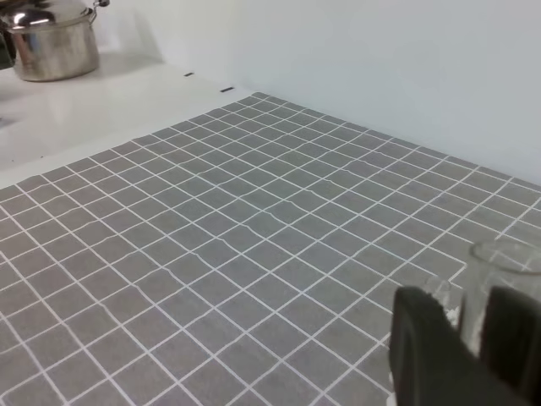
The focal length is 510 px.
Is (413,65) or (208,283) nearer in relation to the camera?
(208,283)

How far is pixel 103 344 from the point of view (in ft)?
1.550

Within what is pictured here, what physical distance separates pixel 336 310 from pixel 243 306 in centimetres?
9.2

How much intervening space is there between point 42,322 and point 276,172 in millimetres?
374

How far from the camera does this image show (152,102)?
40.44 inches

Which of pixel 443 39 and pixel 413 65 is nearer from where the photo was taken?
pixel 443 39

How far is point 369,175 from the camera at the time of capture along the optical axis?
720 millimetres

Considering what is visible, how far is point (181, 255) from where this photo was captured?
581 millimetres

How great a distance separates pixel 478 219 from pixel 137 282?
40.4 centimetres

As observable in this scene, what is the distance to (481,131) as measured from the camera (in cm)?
71.4

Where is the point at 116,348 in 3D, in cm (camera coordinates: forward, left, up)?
(46.7, 13.1, -11.9)

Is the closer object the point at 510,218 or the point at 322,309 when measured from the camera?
the point at 322,309

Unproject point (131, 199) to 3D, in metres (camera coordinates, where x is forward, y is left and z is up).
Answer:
(0.689, 0.174, 0.025)

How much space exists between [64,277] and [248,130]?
417 millimetres

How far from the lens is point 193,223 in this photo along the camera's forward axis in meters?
0.634

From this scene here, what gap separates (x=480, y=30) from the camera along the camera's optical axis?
65.4 cm

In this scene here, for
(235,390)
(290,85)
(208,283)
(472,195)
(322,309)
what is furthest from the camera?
(290,85)

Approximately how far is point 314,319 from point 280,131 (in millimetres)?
439

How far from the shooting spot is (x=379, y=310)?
0.496m

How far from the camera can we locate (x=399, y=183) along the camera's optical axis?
0.697 meters

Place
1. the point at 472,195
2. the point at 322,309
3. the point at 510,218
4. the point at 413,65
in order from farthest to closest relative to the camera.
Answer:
1. the point at 413,65
2. the point at 472,195
3. the point at 510,218
4. the point at 322,309

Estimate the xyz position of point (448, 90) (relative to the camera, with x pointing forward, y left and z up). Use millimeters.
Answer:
(723, -261, 177)

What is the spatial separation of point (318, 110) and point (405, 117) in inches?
7.04
